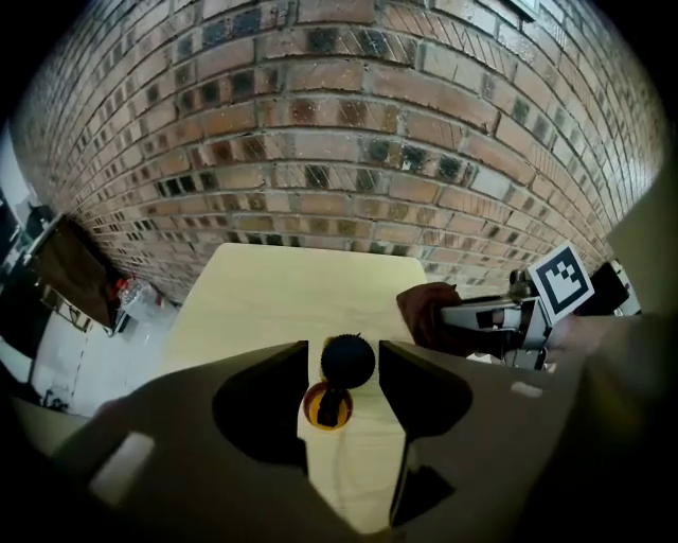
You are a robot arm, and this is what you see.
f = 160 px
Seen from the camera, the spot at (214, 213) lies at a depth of 34.9 cm.
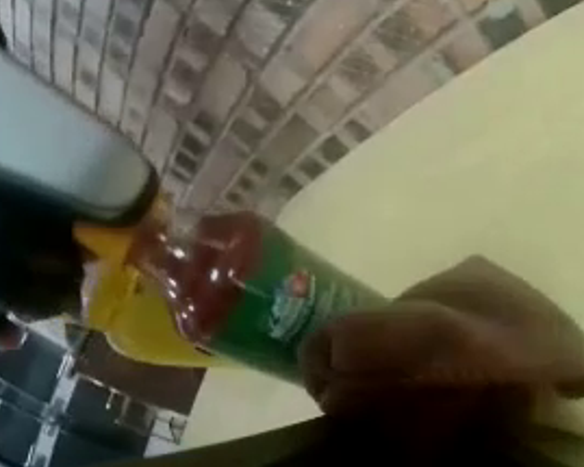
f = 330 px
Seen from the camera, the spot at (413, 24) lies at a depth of 29.9 cm.
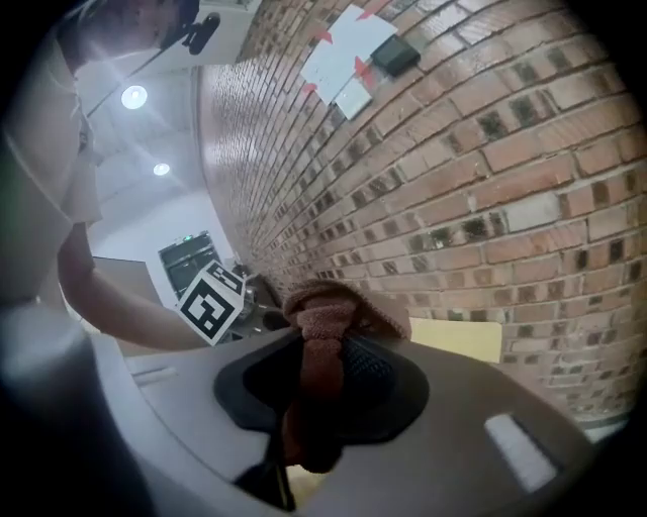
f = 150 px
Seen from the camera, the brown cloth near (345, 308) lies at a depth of 9.0 cm.
